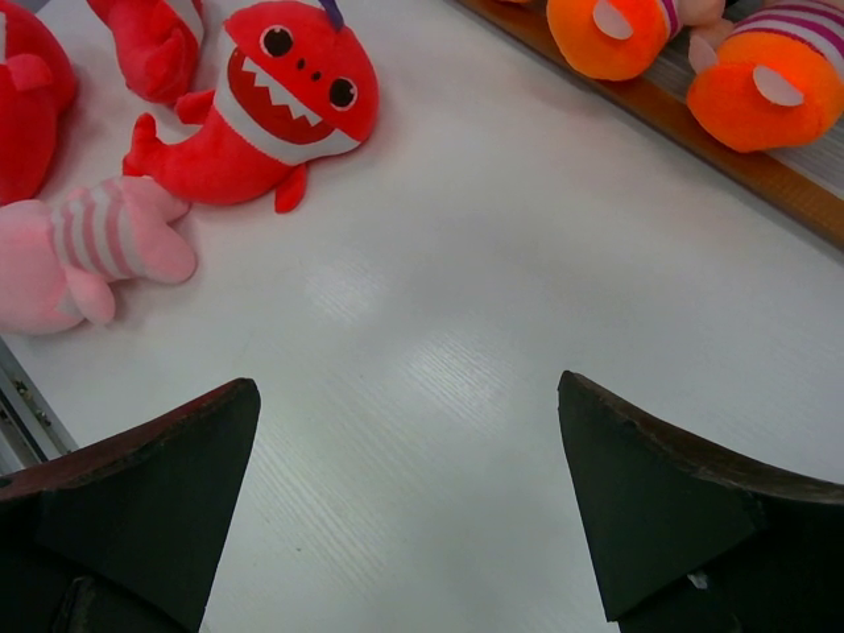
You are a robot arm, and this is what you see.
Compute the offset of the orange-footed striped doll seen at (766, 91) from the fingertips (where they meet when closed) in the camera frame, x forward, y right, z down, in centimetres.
(12.7, 18.8, -14.2)
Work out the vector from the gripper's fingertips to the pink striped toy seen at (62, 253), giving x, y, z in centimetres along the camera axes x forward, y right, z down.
(24.4, -27.1, -7.0)
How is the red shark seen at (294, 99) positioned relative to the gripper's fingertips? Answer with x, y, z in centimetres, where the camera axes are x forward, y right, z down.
(23.3, -9.1, -18.2)
